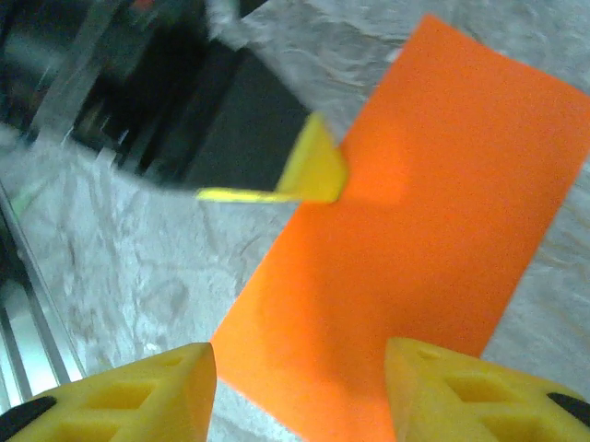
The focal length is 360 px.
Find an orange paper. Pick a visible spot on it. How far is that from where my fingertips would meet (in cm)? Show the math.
Where the fingertips would meet: at (300, 357), depth: about 9.3 cm
Orange paper: at (466, 146), depth: about 16.9 cm
Forward = object depth - fingertip depth = 16.9 - 9.3 = 7.6 cm
Right of the fingertips: about 7.9 cm
Down from the fingertips: about -7.1 cm
Distance = sqrt(forward^2 + right^2 + down^2) = sqrt(7.6^2 + 7.9^2 + (-7.1)^2) = 13.1 cm
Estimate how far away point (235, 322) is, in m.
0.16
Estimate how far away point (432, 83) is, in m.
0.17
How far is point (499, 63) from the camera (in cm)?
17.7
